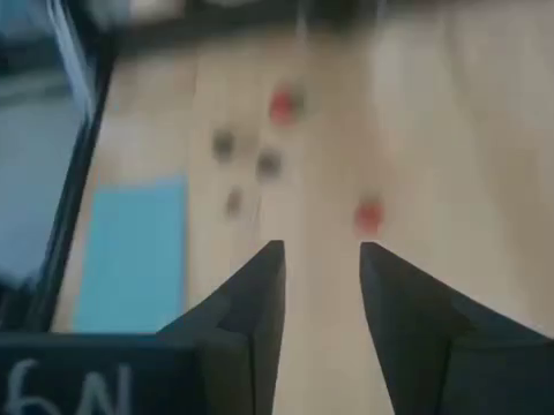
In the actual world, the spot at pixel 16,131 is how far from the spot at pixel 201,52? Approximately 288 mm.
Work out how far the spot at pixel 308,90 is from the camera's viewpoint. Approximately 475 mm.
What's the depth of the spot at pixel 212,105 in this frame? Approximately 494 mm.
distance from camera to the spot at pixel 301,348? Approximately 341 mm.
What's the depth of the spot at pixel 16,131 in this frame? Approximately 539 mm.
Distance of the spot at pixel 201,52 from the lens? Approximately 544 mm.
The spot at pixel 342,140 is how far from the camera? Approximately 432 mm.
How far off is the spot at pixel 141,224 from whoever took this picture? Approximately 421 mm.
